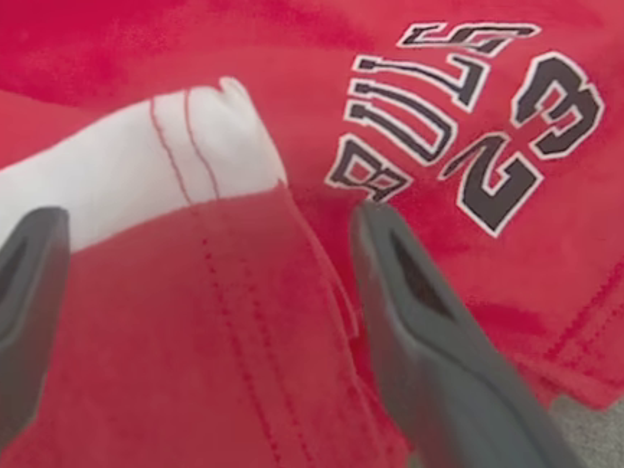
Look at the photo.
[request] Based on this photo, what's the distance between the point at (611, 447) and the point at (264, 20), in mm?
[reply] I'd say 120 mm.
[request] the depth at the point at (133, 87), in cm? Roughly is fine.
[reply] That's 15 cm.
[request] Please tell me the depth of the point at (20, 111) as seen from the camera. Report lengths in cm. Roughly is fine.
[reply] I'd say 13 cm.
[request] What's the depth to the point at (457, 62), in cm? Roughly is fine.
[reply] Approximately 14 cm.
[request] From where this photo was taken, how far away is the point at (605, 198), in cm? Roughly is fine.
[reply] About 17 cm.
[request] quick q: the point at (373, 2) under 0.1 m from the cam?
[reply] No
